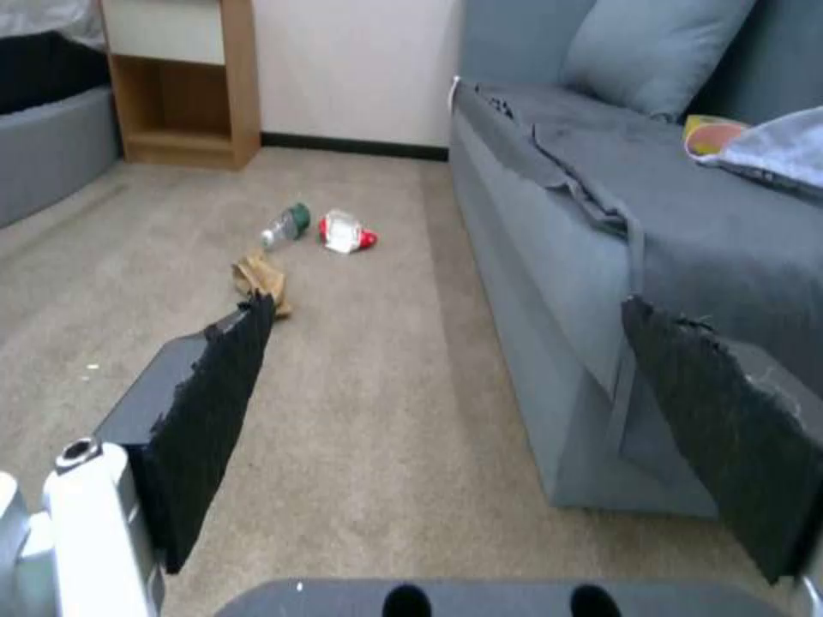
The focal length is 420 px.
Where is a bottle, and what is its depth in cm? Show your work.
Position in the image: (290, 225)
Opposite edges: (264, 249), (308, 209)
Size in the image = √((308 − 264)² + (249 − 209)²) = 59 px
Real size ≈ 15.2 cm
Depth = focal length × real size / size in the image = 420 × 15.2 / 59 = 108.2 cm
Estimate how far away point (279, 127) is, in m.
1.79
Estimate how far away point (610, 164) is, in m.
0.63
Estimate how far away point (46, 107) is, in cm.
116.2
